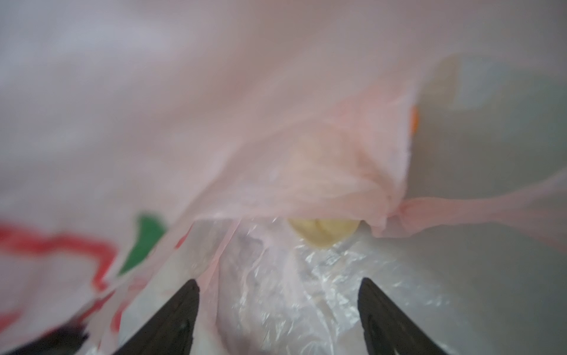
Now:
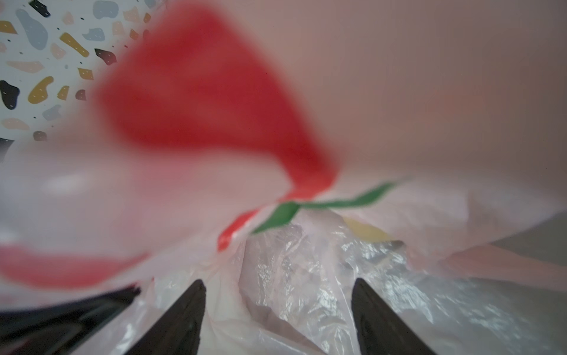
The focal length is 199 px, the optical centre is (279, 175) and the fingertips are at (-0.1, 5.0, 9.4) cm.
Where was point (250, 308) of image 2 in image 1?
[229, 347]
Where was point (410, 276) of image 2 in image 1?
[368, 270]
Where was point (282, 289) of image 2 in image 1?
[258, 319]
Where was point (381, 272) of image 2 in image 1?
[345, 274]
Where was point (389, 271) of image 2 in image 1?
[352, 271]
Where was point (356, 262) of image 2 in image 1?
[321, 271]
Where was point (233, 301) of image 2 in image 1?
[211, 343]
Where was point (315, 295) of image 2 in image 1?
[289, 316]
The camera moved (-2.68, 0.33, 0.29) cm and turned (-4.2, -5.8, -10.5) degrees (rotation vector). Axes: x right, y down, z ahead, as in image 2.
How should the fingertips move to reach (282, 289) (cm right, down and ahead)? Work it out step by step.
Same point in image 1: (258, 319)
Lens distortion: small
With the camera's turn undone = (258, 319) rotated by (4.2, 5.8, 10.5) degrees = (256, 292)
Shift in x = 256 - 282 = -26 px
Pixels from centre = 256 - 279 = -23 px
Depth = (focal length * move right - pixels from centre * move ahead) / shift = (199 * (-2.68) - (-23) * 0.29) / (-26) = (-533.32 - (-6.67)) / (-26) = -526.65 / (-26) = 20.3 cm
Right of the camera ≈ 0.3 cm
Down from the camera ≈ 11.0 cm
Offset = (right, down, depth) - fingertips = (0.3, 11.0, 20.3) - (-0.1, 5.0, 9.4) = (0.4, 6.0, 10.9) cm
Would the fingertips close on that exact spot? no
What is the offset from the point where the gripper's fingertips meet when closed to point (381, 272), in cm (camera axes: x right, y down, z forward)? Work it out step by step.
Same point in image 1: (345, 274)
Lens distortion: small
With the camera's turn undone = (345, 274) rotated by (4.2, 5.8, 10.5) degrees = (347, 272)
Shift in x = 347 - 381 = -34 px
Pixels from centre = 347 - 279 = 68 px
Depth = (focal length * move right - pixels from centre * move ahead) / shift = (199 * (-2.68) - 68 * 0.29) / (-34) = (-533.32 - 19.72) / (-34) = -553.04 / (-34) = 16.3 cm
Right of the camera ≈ 8.4 cm
Down from the camera ≈ 7.4 cm
Offset = (right, down, depth) - fingertips = (8.4, 7.4, 16.3) - (-0.1, 5.0, 9.4) = (8.5, 2.4, 6.9) cm
Would the fingertips close on that exact spot? no
